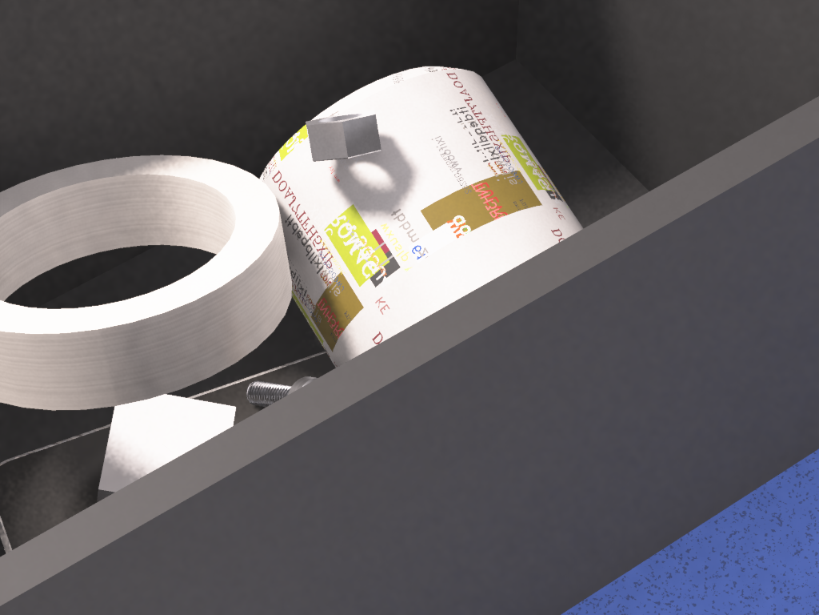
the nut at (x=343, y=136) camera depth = 553 mm
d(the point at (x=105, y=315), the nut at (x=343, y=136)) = 82 mm
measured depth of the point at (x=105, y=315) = 531 mm
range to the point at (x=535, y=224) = 573 mm
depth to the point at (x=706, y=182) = 486 mm
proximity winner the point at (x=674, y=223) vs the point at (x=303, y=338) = the point at (x=674, y=223)
